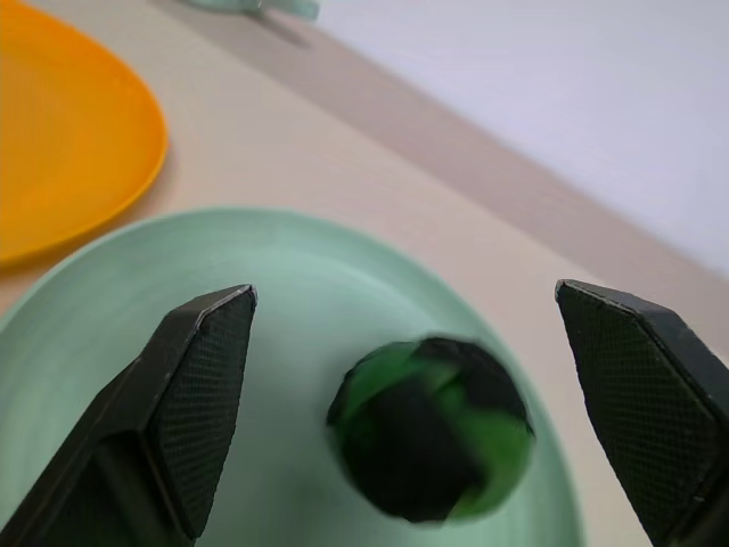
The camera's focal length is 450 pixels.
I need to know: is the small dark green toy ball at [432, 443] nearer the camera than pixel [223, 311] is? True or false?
false
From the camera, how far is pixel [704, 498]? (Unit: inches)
around 2.4 in
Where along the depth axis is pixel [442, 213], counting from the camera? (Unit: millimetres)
around 324 mm
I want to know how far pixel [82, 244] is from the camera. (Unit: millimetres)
around 165 mm
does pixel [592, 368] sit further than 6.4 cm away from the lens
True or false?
true
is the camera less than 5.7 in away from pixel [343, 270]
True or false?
false
